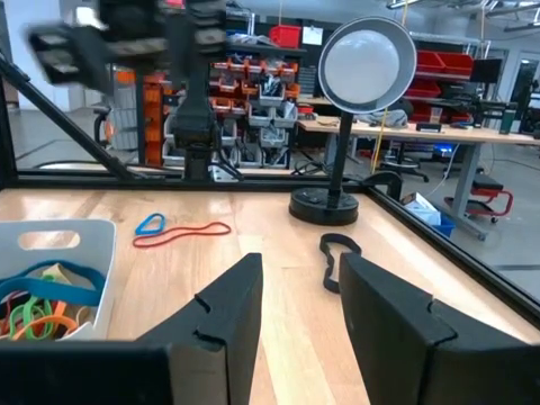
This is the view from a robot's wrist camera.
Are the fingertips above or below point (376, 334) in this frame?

above

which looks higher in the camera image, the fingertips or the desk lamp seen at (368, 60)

the desk lamp seen at (368, 60)

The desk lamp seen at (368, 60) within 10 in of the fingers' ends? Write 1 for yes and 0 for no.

0

